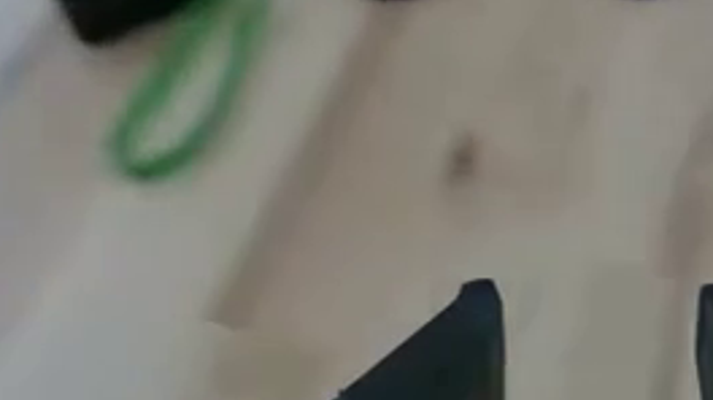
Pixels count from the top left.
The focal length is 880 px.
At what distance from the camera does the point at (x=49, y=387) appear?
=> 23.4 centimeters
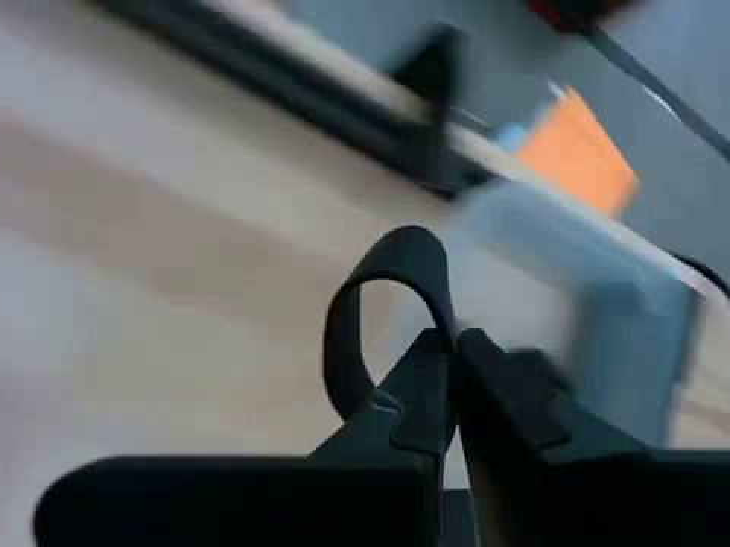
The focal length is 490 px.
At what distance from the camera does the point at (x=718, y=154) appear?
=> 163.7 centimeters
